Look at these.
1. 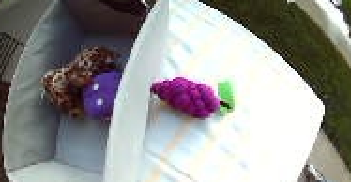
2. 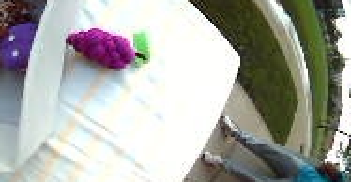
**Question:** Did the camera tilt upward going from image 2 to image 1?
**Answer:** yes

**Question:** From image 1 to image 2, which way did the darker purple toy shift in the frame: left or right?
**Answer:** left

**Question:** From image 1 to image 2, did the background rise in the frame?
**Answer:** yes

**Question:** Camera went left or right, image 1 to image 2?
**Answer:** right

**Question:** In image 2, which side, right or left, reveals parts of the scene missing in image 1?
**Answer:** right

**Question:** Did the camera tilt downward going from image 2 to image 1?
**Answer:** no

